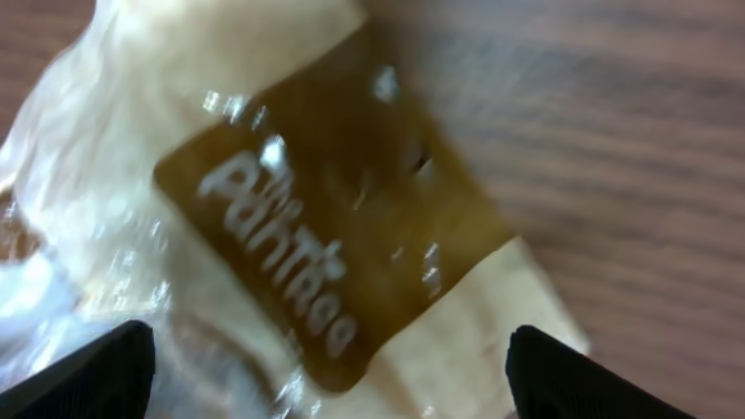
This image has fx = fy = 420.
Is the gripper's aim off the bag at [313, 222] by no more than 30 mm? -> Yes
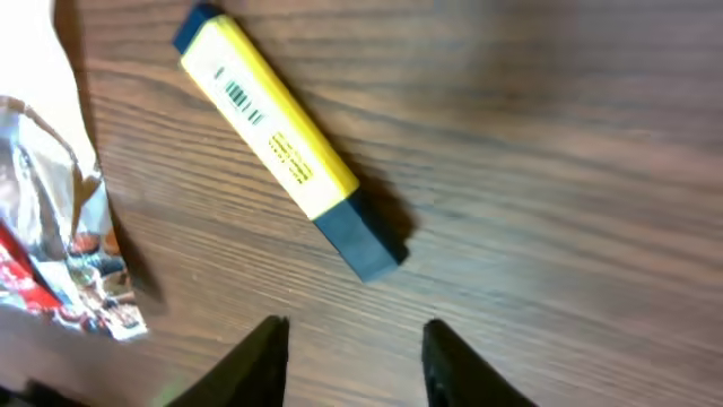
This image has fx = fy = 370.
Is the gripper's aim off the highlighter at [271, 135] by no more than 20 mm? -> No
